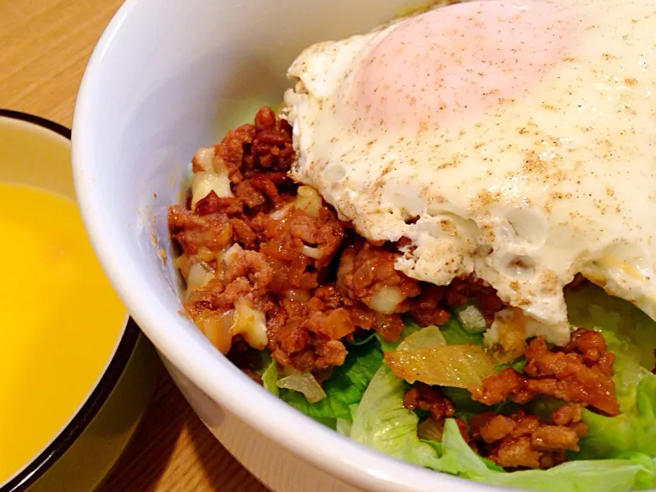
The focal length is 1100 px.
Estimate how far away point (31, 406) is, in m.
0.22
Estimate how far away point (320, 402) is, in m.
0.19
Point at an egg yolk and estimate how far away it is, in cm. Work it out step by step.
Pixel: (458, 63)
Opposite edges: (350, 102), (574, 20)
Size in pixels = sqrt((574 - 350)**2 + (102 - 20)**2) = 239 px
Actual size ~ 4.4 cm
Depth = focal length * actual size / size in pixels = 1100 * 4.4 / 239 = 20.3 cm
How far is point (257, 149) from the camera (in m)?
0.22
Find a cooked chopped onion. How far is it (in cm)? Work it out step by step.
Pixel: (442, 365)
Opposite edges: (384, 360), (495, 367)
Size in pixels = sqrt((495 - 384)**2 + (367 - 360)**2) = 111 px
Actual size ~ 1.9 cm
Depth = focal length * actual size / size in pixels = 1100 * 1.9 / 111 = 18.8 cm
